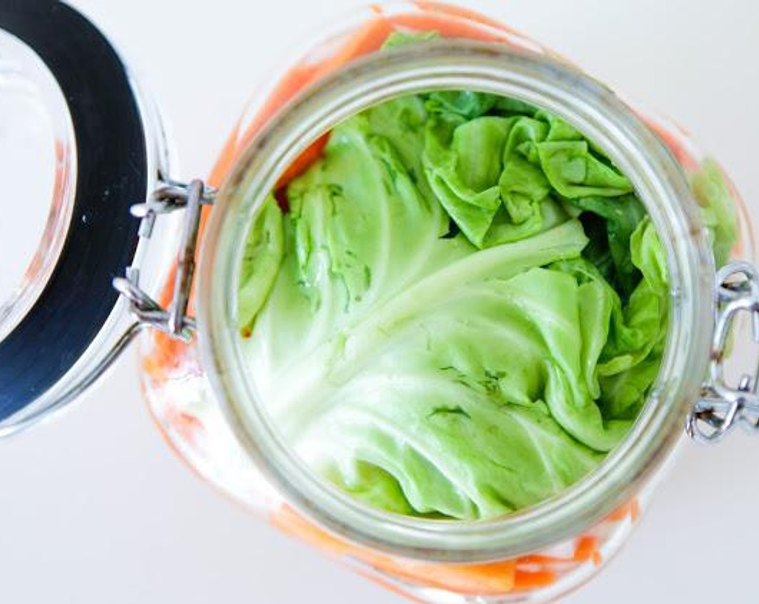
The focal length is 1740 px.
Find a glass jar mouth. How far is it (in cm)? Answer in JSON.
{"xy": [587, 120], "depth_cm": 33.4}
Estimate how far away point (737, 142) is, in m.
0.456
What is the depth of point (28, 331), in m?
0.371
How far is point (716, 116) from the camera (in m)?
0.457
